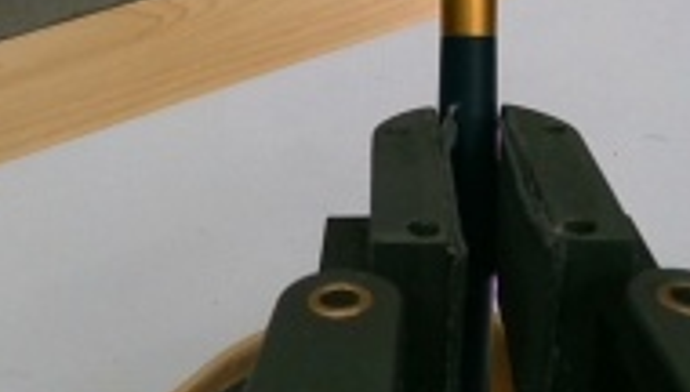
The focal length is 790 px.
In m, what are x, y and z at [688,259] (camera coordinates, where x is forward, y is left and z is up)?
(0.228, -0.101, -0.019)

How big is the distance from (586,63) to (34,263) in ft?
0.651

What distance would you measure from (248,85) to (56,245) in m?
0.086

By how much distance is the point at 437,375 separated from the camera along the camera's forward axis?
0.252 ft

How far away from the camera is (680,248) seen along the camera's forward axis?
23.1cm

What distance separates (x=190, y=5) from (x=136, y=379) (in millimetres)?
192

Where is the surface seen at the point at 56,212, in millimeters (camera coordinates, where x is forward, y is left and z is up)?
(256, 91, -5)

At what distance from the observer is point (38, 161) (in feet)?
0.884

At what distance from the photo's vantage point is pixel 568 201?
0.082 m

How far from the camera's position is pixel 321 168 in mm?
260

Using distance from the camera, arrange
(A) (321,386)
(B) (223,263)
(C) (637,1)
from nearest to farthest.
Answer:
(A) (321,386), (B) (223,263), (C) (637,1)

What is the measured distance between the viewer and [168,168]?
10.40 inches

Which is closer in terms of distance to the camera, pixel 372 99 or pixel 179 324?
pixel 179 324

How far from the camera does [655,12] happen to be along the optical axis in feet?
0.979

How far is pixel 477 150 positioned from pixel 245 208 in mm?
167

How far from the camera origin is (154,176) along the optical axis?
0.860 feet

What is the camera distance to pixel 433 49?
0.962 ft

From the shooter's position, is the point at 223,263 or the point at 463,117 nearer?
the point at 463,117

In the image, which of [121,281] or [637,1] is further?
[637,1]

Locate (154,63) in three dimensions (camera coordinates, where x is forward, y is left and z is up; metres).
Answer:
(0.330, 0.079, 0.056)

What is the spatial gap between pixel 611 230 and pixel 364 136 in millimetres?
192

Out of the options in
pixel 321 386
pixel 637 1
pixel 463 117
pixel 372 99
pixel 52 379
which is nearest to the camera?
pixel 321 386

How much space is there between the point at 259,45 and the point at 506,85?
0.365 feet
